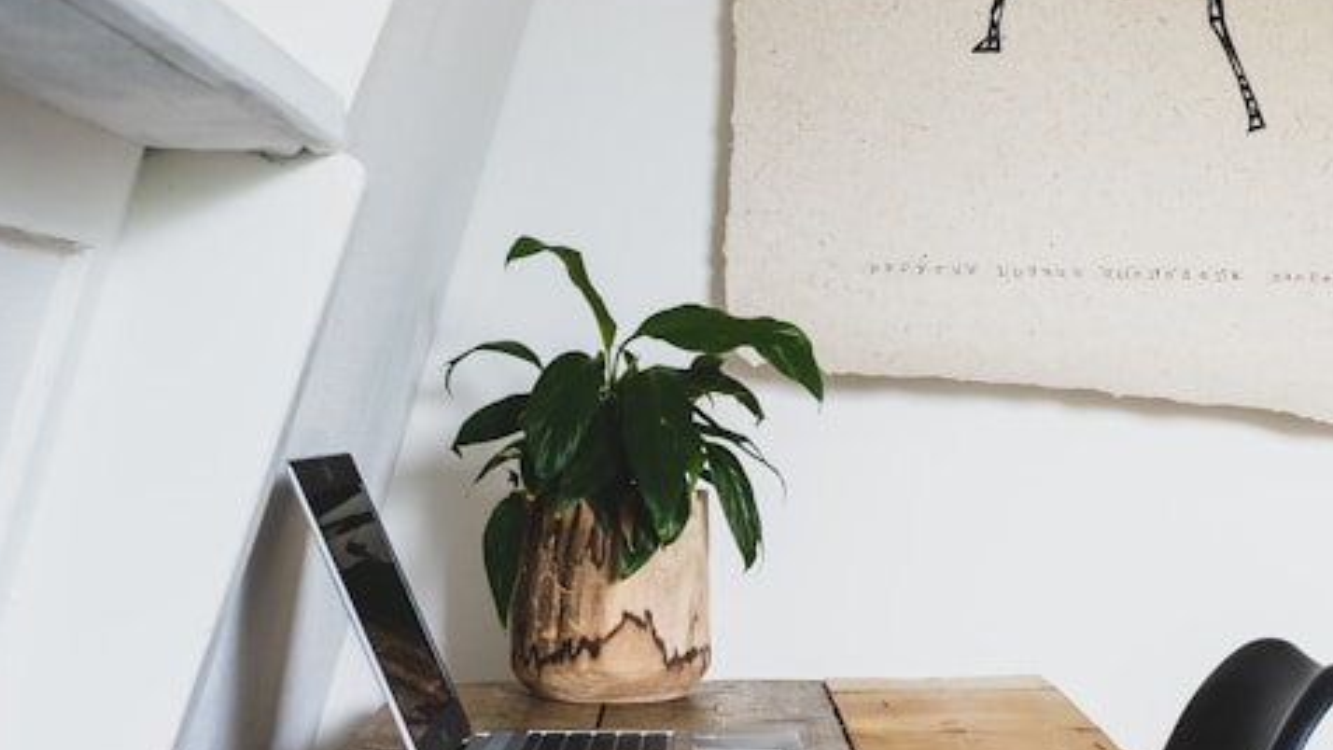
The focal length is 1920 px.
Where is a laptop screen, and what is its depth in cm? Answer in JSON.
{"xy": [385, 611], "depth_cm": 122.1}
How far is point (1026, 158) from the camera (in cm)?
185.5
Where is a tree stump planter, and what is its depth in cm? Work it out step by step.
Pixel: (611, 614)
Endpoints: (513, 619), (709, 605)
Size in the image = √((709 - 513)² + (619 - 605)²) = 196 px
Real size ≈ 15.2 cm
Distance from the camera = focal length · real size / size in the image = 1920 · 15.2 / 196 = 148.9 cm
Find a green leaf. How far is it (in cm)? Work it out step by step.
Pixel: (735, 337)
Endpoints: (648, 317), (816, 362)
Size in the image = √((816 - 648)² + (362 - 317)²) = 174 px
Real size ≈ 13.8 cm
Distance from the camera = focal length · real size / size in the image = 1920 · 13.8 / 174 = 152.3 cm
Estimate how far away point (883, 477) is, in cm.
184.7
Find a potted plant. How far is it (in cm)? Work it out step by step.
Pixel: (623, 491)
Endpoints: (572, 698), (662, 312)
Size in the image = √((662 - 572)² + (698 - 312)²) = 396 px
Real size ≈ 30.7 cm
Distance from the camera = focal length · real size / size in the image = 1920 · 30.7 / 396 = 148.8 cm
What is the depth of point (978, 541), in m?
1.86
